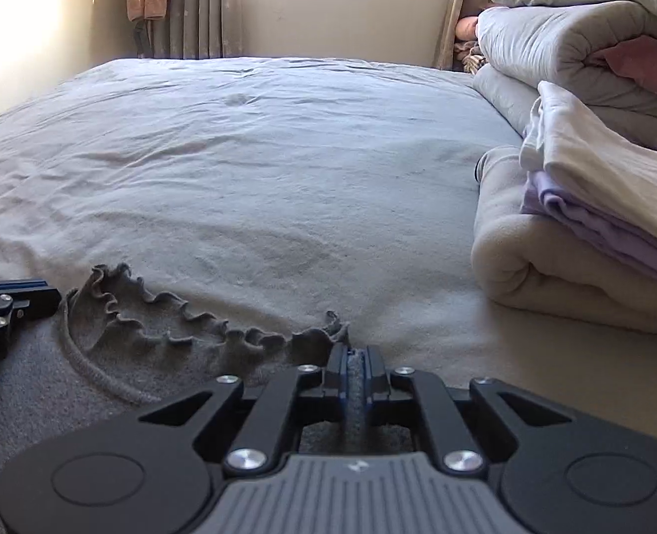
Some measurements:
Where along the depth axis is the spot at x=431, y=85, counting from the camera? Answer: ~31 inches
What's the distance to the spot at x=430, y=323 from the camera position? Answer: ~7 inches
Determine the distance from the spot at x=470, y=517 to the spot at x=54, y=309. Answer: ~9 inches
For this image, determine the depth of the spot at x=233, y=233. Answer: ~10 inches
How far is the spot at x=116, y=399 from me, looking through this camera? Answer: ~5 inches
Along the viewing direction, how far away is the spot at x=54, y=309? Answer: ~7 inches
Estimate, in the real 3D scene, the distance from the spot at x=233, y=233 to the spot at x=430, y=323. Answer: ~6 inches
